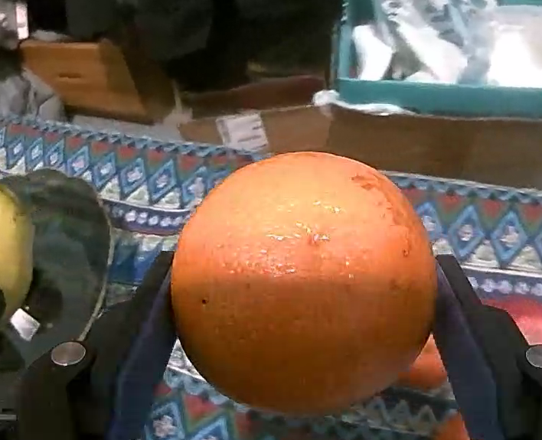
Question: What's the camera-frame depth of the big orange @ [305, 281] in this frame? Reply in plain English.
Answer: I'd say 9.0 cm.

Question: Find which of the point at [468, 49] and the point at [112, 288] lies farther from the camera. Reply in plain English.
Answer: The point at [468, 49] is more distant.

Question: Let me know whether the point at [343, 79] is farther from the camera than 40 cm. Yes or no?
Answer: Yes.

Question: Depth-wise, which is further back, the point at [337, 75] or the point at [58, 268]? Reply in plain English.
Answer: It would be the point at [337, 75].

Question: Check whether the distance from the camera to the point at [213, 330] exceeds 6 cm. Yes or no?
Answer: Yes.

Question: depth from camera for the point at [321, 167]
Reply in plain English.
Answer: Close to 10.3 cm.

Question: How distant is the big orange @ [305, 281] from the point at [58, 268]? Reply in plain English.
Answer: Roughly 38.1 cm.

